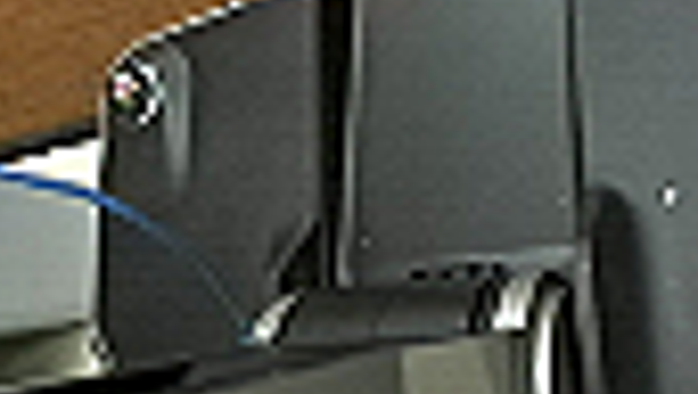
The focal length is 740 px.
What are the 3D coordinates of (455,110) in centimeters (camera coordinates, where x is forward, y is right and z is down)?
(52.3, 7.6, -6.1)

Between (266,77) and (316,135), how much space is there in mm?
68

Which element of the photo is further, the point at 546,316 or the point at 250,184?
the point at 250,184

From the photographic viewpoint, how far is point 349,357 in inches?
9.99

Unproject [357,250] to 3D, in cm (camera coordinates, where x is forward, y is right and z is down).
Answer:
(53.9, 0.7, 3.9)

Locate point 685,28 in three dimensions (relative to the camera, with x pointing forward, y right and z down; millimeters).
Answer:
(412, 193, -97)

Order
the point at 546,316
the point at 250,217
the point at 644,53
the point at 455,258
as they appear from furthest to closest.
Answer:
the point at 250,217 > the point at 455,258 > the point at 644,53 > the point at 546,316

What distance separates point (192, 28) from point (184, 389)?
467 millimetres

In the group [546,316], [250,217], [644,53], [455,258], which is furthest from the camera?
[250,217]

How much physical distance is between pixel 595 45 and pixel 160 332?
1.296ft

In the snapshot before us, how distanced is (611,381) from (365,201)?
9.00 inches

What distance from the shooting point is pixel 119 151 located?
657 mm

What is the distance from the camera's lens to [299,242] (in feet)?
1.78

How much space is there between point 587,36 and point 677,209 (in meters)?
0.12

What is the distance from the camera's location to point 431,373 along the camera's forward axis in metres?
0.28

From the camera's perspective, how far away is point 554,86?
0.48m

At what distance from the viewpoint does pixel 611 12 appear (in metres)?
0.44

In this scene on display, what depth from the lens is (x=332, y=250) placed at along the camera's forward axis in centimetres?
53.7

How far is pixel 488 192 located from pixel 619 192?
10.1 cm

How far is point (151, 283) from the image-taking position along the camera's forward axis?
619 millimetres

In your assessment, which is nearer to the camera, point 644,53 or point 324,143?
point 644,53

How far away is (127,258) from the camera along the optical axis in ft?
2.10
